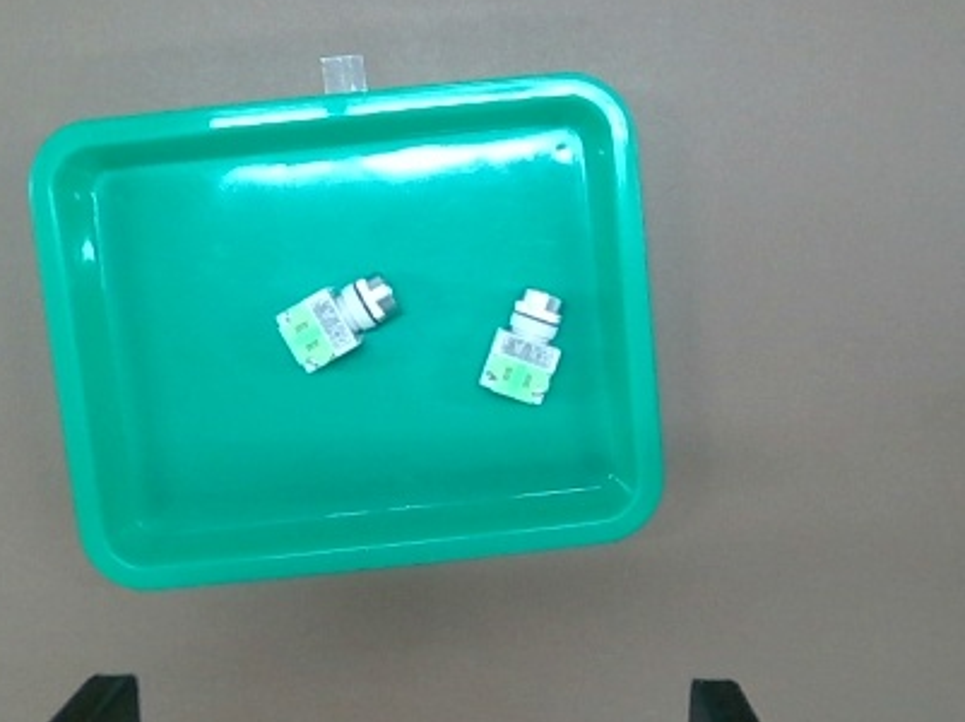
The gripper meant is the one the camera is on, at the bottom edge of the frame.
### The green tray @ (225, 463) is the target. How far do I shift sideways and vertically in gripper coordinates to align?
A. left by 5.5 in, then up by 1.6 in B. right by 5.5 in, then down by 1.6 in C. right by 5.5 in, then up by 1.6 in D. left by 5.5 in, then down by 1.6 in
D

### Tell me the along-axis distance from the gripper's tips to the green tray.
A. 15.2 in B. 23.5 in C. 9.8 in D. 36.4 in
A

